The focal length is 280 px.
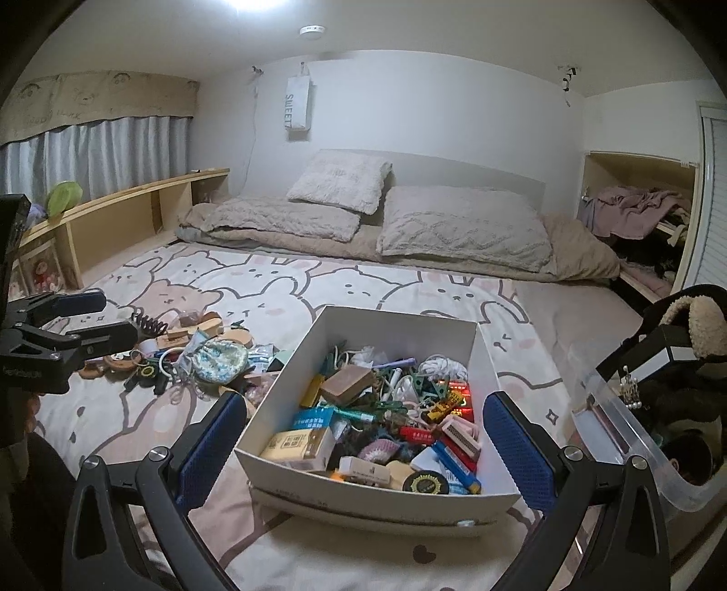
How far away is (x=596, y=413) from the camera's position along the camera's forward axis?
0.197m

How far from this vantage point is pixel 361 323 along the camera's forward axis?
0.483m

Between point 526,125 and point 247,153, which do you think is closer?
point 526,125

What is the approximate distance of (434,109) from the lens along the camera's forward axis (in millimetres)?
1066

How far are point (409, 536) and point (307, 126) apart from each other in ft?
5.050

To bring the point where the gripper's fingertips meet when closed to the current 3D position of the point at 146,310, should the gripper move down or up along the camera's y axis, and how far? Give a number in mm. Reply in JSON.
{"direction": "up", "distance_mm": 43}

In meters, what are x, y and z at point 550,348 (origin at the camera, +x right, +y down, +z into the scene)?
(0.433, 0.083, 0.553)

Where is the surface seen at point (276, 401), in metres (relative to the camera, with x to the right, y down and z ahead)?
(-0.105, 0.104, 0.306)

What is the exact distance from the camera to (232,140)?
1263 millimetres

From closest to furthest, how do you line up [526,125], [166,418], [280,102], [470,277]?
1. [166,418]
2. [470,277]
3. [526,125]
4. [280,102]

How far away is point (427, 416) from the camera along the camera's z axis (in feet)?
1.203

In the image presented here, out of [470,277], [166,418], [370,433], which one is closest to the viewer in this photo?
[370,433]

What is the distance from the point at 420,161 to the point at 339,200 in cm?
47.1

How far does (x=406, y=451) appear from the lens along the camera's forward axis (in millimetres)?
307

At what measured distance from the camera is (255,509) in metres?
0.253

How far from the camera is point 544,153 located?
41.44 inches

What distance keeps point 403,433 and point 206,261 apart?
942mm

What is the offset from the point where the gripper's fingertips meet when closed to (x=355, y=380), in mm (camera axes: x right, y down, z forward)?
(-17, 56, 248)

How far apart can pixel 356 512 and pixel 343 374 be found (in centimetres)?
22.0

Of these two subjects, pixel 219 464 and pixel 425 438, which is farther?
pixel 425 438

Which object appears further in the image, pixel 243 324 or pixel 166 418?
pixel 243 324

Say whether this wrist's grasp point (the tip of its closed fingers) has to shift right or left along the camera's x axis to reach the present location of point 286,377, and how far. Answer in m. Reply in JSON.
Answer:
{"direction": "left", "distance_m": 0.100}

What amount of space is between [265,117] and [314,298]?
1.187 metres

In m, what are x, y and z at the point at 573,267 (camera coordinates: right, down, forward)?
(0.808, -0.175, 0.868)

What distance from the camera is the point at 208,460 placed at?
73 mm

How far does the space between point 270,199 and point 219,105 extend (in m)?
0.843

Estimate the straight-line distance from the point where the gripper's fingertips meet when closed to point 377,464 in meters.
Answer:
0.186
